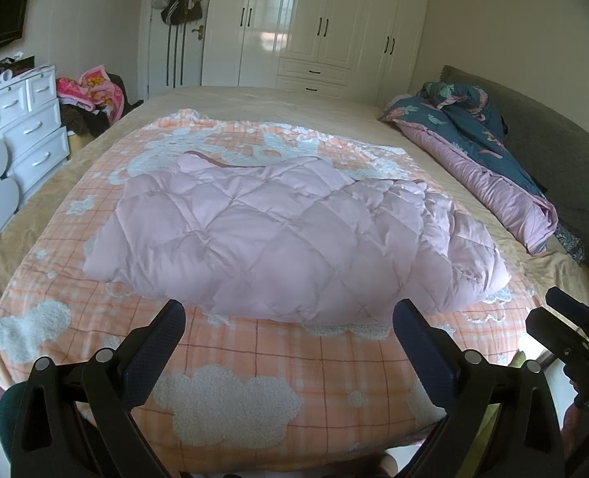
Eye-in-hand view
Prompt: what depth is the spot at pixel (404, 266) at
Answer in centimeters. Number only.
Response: 28.4

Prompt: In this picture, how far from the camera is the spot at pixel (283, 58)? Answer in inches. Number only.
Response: 85.3

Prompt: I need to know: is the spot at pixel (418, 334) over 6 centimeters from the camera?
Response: yes

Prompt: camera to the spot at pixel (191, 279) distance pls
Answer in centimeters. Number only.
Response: 21.3

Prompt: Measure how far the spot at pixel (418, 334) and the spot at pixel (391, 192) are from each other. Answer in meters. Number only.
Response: 0.363

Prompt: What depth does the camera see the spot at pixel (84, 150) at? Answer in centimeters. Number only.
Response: 55.6

